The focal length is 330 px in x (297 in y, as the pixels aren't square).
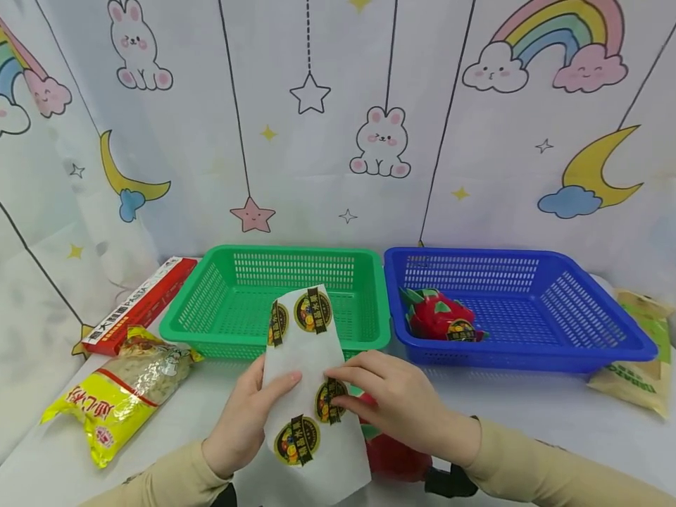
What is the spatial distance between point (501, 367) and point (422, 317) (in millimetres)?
165

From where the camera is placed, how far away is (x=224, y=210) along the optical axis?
0.726 meters

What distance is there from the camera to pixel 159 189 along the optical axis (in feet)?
2.295

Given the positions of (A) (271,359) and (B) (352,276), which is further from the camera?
(B) (352,276)

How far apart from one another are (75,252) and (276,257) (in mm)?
340

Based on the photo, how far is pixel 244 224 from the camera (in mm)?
741

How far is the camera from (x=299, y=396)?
1.096 feet

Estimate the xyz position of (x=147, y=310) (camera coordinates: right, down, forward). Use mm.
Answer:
(-359, 120, 599)

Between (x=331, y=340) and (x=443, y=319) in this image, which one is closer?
(x=331, y=340)

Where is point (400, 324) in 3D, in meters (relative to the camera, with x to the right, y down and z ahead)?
(0.092, 0.119, 0.503)

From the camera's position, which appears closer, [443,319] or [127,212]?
[443,319]

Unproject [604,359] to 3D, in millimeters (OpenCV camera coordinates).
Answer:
(409, 181, 545)

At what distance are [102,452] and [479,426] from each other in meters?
0.447

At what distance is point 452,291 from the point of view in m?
0.708

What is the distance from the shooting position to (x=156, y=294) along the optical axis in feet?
2.084

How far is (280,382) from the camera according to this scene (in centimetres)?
32.0

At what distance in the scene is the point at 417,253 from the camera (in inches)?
27.49

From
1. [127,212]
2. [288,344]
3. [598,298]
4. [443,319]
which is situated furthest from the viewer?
[127,212]

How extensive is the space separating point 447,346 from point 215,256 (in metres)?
0.457

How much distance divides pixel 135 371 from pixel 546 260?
754 mm

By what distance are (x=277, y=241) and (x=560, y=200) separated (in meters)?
0.588

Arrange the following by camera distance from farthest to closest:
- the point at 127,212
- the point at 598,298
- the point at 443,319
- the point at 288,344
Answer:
the point at 127,212 > the point at 598,298 > the point at 443,319 > the point at 288,344

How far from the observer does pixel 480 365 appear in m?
0.573
